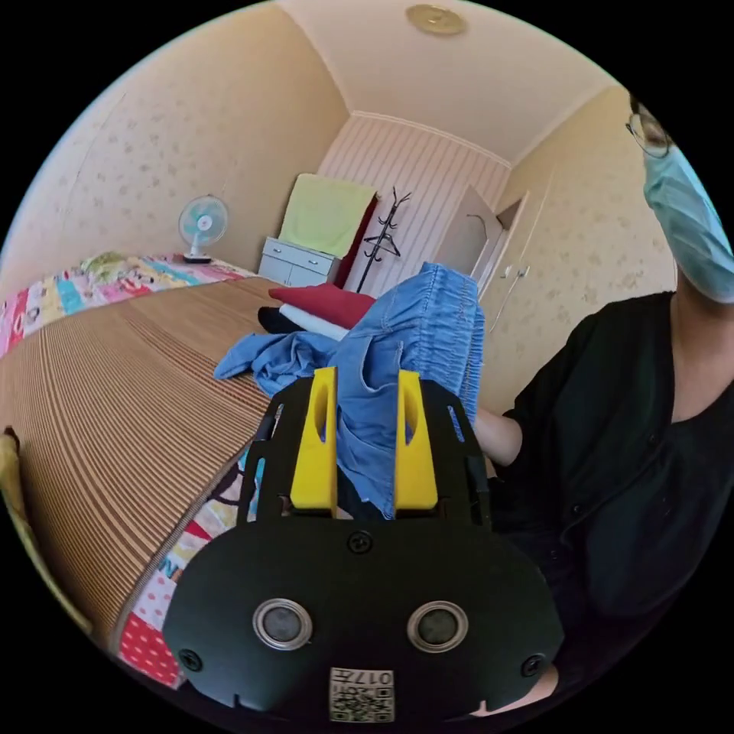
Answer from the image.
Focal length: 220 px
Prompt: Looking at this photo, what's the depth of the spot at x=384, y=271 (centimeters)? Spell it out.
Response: Two hundred eighty-nine centimetres

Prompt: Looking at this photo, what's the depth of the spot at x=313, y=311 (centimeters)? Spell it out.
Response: Eighty-six centimetres

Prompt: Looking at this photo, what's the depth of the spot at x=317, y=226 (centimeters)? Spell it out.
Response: Two hundred forty-five centimetres

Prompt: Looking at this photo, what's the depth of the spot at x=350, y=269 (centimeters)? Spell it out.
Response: Two hundred eighty-six centimetres

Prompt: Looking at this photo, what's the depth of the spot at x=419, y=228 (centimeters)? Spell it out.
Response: Two hundred fifty-six centimetres

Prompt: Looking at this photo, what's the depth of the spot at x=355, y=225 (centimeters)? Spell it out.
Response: Two hundred forty-two centimetres

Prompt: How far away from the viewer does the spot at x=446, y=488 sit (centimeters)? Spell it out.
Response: Six centimetres

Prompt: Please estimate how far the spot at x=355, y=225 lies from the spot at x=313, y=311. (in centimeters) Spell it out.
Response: Two hundred twenty-nine centimetres

